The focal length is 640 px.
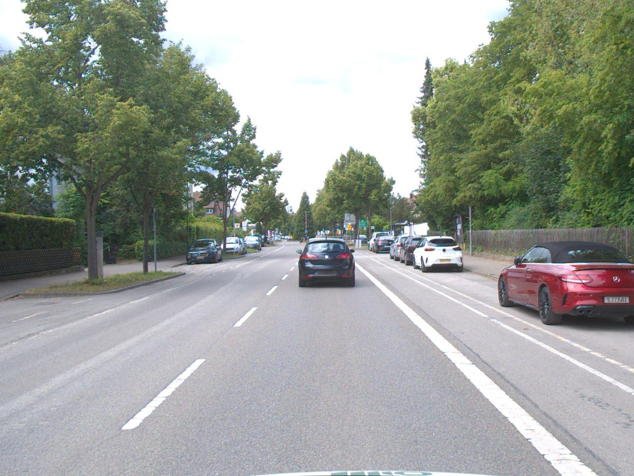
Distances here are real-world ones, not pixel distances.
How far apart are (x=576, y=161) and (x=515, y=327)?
10.5 meters

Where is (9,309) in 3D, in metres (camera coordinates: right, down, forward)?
(-7.47, 1.65, 15.95)

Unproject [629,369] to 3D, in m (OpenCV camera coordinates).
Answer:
(3.65, 1.47, 7.33)

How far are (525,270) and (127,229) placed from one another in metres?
38.6

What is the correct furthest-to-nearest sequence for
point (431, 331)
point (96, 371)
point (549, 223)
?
point (549, 223), point (431, 331), point (96, 371)

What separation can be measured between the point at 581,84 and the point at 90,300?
15.3 metres

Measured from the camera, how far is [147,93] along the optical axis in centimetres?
1938

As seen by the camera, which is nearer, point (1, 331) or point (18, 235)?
point (1, 331)

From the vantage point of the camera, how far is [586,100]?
18064 millimetres

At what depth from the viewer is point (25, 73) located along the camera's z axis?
58.1ft

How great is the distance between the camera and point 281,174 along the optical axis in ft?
162

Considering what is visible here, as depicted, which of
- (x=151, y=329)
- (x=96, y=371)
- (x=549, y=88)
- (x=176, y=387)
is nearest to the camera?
(x=176, y=387)

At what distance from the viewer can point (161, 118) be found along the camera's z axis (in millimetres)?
19642

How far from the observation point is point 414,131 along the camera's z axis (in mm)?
58254

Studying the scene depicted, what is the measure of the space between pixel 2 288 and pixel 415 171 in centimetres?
3447

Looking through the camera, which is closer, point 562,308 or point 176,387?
point 176,387

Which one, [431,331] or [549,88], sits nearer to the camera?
[431,331]

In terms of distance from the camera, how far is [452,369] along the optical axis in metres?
7.44

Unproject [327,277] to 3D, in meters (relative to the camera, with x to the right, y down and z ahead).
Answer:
(0.32, 1.07, 18.52)

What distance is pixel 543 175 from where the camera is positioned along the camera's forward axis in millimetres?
25858

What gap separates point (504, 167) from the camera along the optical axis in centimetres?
3370

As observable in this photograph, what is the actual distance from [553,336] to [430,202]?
39240mm

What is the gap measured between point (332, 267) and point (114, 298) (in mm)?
6084
